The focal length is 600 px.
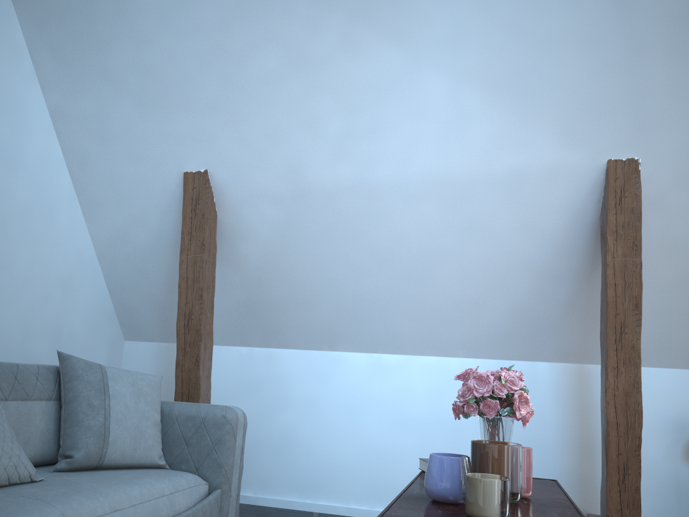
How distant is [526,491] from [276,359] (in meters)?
2.47

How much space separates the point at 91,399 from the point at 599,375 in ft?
8.64

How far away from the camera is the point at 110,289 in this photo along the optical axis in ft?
12.8

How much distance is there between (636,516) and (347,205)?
203 cm

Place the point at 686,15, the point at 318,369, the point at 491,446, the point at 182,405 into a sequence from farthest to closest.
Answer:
the point at 318,369 → the point at 182,405 → the point at 686,15 → the point at 491,446

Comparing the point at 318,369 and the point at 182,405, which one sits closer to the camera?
the point at 182,405

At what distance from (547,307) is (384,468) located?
133cm

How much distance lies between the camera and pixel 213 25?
2944 millimetres

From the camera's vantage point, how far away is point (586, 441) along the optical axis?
130 inches

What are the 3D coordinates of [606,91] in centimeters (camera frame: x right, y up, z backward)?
(118, 75, -269)

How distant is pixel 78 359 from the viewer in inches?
102

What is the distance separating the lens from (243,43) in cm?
295

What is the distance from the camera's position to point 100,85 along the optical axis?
3.23 meters

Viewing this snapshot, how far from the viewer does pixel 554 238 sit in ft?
10.1

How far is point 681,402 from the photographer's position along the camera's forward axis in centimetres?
323

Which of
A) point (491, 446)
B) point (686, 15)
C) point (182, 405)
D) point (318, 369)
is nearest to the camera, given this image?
point (491, 446)

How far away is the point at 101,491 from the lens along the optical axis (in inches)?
81.3

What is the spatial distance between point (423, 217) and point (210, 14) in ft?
4.84

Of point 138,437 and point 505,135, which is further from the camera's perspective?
point 505,135

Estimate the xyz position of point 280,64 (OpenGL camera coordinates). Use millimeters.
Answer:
(-319, 961, -2963)

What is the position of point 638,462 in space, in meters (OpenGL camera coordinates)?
(1.34, -0.93, -2.72)

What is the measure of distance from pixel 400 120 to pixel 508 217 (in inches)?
29.5

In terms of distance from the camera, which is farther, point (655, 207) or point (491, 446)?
point (655, 207)
